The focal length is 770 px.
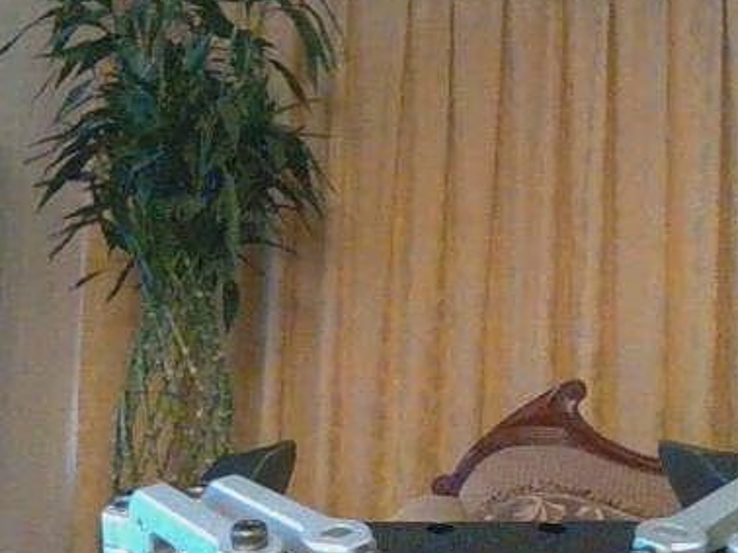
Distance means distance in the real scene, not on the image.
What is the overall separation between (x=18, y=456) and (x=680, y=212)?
2276 mm

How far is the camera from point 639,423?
2.29 m

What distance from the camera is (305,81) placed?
270.2 cm

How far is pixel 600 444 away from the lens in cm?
181.9

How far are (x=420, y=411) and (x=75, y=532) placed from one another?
1354mm

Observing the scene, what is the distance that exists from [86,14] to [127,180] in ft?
1.94

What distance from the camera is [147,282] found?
6.628ft

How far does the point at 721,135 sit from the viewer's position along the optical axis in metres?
2.26

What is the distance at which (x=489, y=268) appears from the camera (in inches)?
97.97

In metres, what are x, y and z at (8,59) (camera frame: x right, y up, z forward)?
(-1.106, 0.671, 2.477)

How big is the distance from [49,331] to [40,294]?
0.457ft

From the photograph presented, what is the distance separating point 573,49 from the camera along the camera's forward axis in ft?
7.98

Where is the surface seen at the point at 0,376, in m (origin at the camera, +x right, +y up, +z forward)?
(-1.168, -0.319, 2.564)

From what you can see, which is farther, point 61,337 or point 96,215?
point 61,337

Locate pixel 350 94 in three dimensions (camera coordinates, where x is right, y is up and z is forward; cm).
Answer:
(-5.9, 62.5, 266.3)

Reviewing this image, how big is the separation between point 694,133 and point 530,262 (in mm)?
643

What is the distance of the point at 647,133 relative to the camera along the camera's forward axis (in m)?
2.34

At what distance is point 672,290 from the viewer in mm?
2290

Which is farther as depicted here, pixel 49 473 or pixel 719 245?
pixel 49 473

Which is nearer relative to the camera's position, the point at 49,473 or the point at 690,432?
the point at 690,432

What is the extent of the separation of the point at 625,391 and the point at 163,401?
1351 mm
